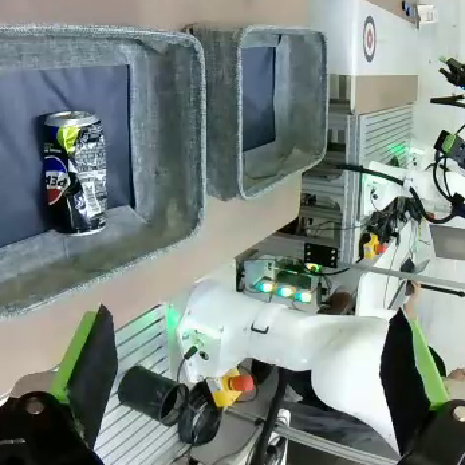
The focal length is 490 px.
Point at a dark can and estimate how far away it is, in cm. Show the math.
Location: (74, 140)
Edges: (72, 111), (76, 233)
Size in pixels = √((76 - 72)² + (233 - 111)²) = 122 px
Real size ≈ 11.4 cm
Depth = focal length × real size / size in pixels = 490 × 11.4 / 122 = 45.8 cm
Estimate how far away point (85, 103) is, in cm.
47.3
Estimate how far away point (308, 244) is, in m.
1.992
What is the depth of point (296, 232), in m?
2.028
